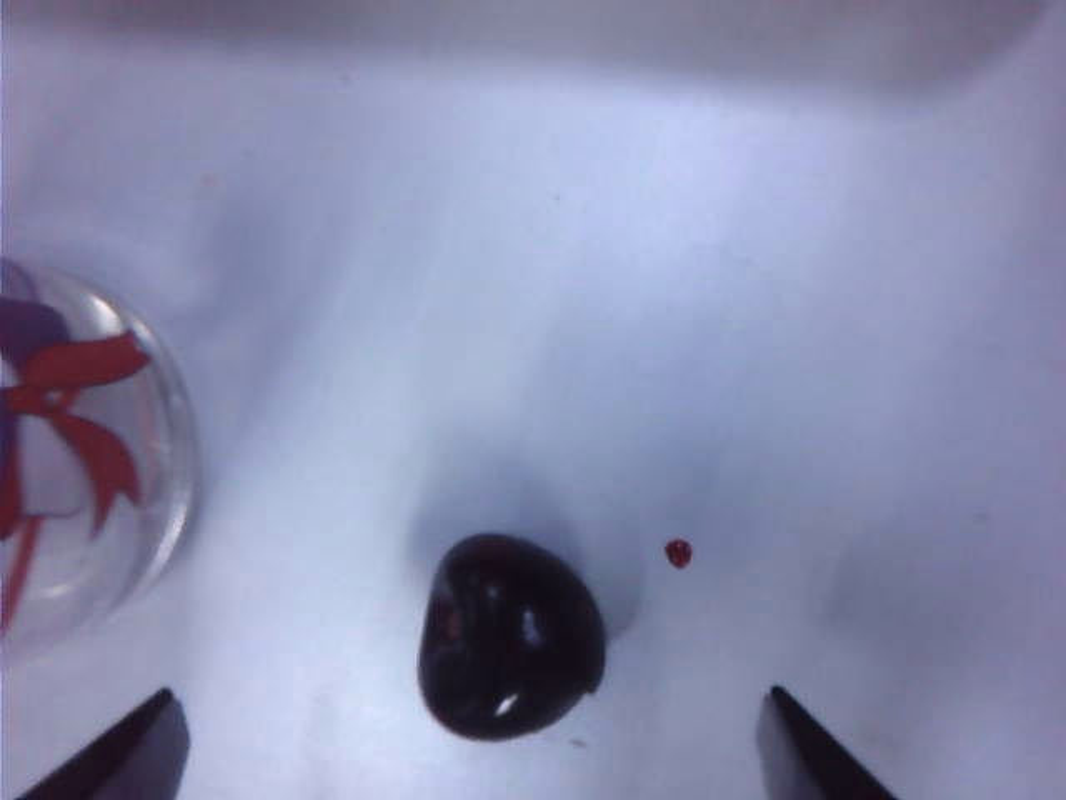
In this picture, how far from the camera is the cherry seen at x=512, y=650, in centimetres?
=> 11 centimetres
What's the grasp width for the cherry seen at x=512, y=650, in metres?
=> 0.03 metres
